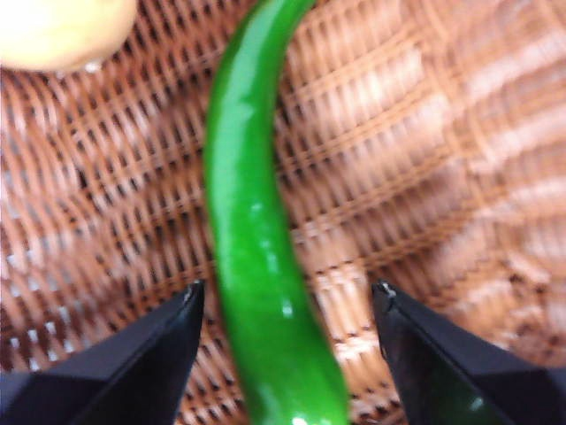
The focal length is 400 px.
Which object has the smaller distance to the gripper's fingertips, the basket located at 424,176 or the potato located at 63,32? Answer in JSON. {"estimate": "basket"}
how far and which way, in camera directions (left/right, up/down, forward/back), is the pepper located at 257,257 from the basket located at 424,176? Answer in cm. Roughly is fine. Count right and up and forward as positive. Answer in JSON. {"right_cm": -6, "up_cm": -3, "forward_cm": -3}
